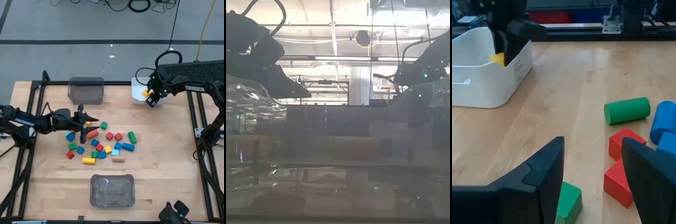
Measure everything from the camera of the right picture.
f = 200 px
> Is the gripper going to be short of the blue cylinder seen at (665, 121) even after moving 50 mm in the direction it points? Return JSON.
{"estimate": true}
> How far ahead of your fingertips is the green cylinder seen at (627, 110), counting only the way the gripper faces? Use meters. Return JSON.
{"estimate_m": 0.169}
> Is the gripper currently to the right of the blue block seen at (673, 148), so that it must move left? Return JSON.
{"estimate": false}
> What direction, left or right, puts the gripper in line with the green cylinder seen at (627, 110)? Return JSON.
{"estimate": "right"}
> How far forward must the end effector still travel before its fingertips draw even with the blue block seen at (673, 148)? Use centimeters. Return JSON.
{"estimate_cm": 9.4}
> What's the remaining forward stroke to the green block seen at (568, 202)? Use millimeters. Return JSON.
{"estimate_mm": 42}
